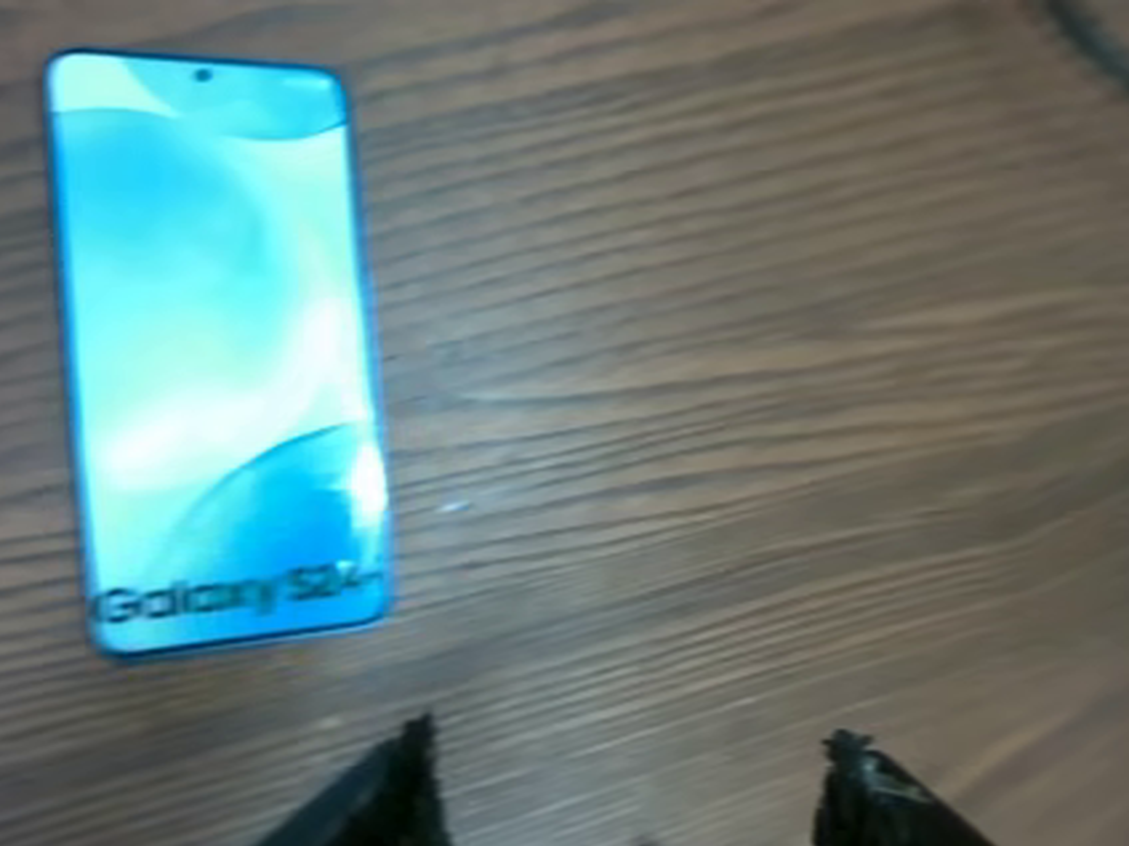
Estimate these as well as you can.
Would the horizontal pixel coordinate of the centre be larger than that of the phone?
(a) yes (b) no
a

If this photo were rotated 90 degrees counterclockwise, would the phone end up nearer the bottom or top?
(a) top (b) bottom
b

